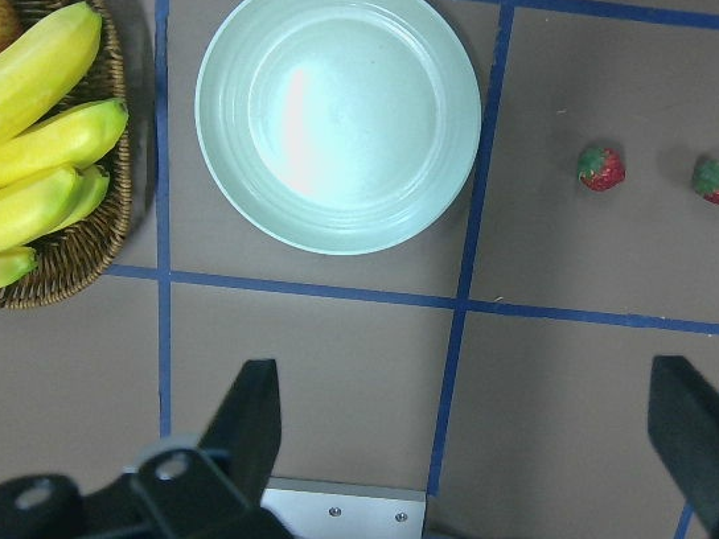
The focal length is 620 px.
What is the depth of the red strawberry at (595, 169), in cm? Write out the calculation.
Actual size ~ 3.2 cm
Edge pixels: (578, 169), (624, 169)
Apparent size = 624 - 578 = 46 px
Depth = focal length * actual size / apparent size = 620 * 3.2 / 46 = 43.1 cm
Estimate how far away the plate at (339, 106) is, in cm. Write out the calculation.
Actual size ~ 19.5 cm
Edge pixels: (196, 111), (480, 111)
Apparent size = 480 - 196 = 284 px
Depth = focal length * actual size / apparent size = 620 * 19.5 / 284 = 42.6 cm
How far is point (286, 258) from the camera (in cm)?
48.6
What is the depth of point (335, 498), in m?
0.552
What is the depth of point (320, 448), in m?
0.546
